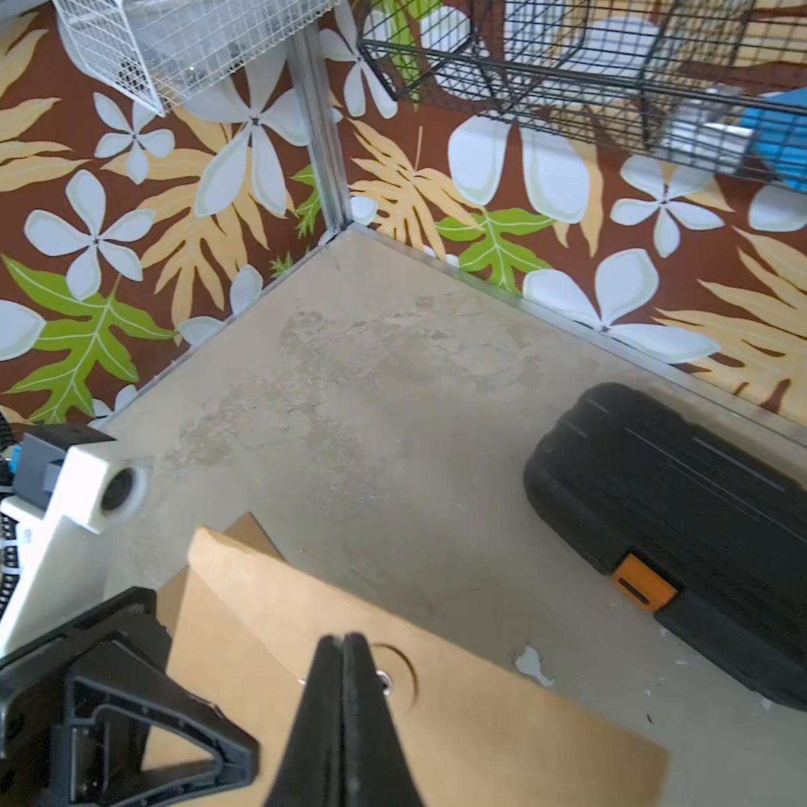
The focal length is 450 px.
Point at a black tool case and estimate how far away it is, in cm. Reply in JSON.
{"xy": [800, 595], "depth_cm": 32.4}
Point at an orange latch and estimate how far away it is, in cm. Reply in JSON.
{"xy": [639, 581], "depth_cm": 36.7}
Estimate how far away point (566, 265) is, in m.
0.566
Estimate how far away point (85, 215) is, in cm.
55.8
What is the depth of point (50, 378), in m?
0.623
